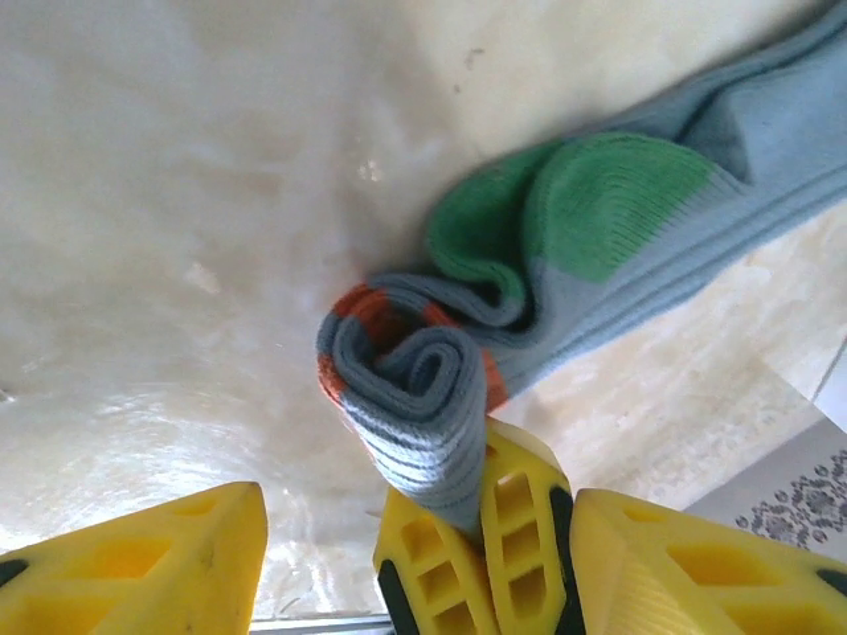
How far do you have to raise or lower the gripper, in its own frame, to point straight at the tight roll near [410, 384] in mm? No need to be exact. Digits only. Positive means up. 13
If the end effector travels 39 mm straight along where it's pointed, does it stop short of the tight roll near [410, 384]? Yes or no? No
Estimate how far the tight roll near [410, 384] sits to the left or right of the gripper tips. In mm, please. No need to be exact. Digits only. Use signs: + is right. -2
